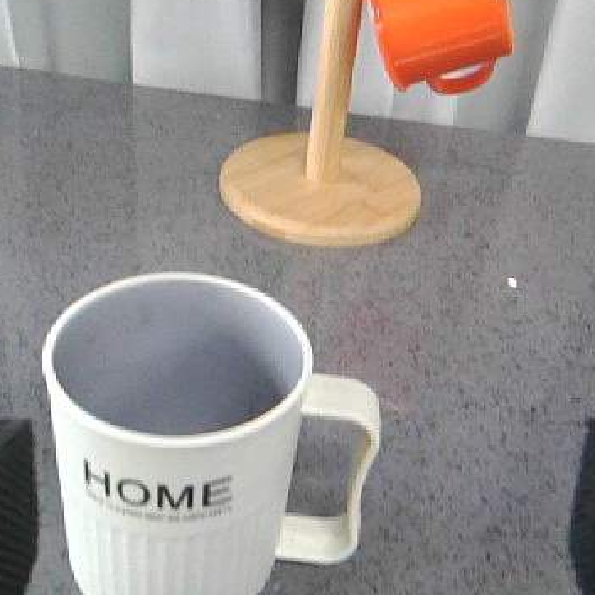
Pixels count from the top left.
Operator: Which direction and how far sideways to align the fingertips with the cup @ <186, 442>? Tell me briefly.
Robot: Close to 37 millimetres to the left.
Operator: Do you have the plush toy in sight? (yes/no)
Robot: No
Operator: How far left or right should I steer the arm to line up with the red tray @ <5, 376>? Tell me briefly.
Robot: I don't see any red tray in this image.
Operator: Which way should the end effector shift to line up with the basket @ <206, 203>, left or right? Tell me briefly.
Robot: The camera can't see the basket from here.
